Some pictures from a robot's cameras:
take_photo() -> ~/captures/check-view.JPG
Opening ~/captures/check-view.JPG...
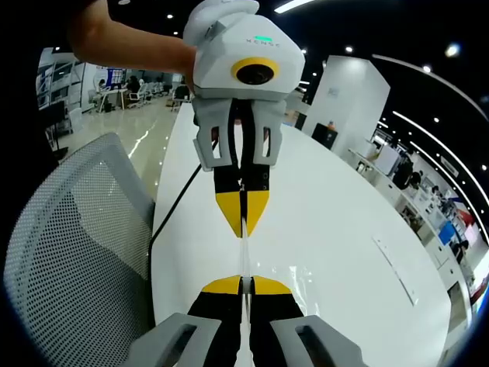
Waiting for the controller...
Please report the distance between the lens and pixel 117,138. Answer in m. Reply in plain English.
That's 0.203 metres.
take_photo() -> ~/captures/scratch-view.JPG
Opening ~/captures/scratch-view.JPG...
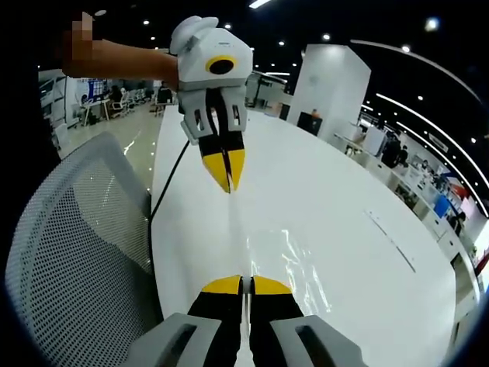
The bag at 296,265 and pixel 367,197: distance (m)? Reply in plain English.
About 0.531 metres.
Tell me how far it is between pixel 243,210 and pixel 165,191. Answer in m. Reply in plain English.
Around 0.170 metres, point to point.
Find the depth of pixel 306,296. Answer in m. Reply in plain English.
0.190 metres, roughly.
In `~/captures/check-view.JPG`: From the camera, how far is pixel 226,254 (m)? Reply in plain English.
Its depth is about 0.245 metres.
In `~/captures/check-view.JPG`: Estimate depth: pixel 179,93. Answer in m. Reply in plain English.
About 3.741 metres.
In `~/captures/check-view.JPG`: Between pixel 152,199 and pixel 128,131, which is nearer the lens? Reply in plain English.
The nearer one is pixel 152,199.
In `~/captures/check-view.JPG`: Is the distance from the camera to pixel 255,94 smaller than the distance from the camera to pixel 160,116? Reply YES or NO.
YES.
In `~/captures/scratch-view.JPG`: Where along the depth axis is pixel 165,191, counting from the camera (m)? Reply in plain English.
It's 0.314 metres away.
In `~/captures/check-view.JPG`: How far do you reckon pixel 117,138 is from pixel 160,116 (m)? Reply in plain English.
It comes to 4.133 metres.
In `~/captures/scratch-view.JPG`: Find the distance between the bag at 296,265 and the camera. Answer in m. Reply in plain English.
It's roughly 0.237 metres from the lens.
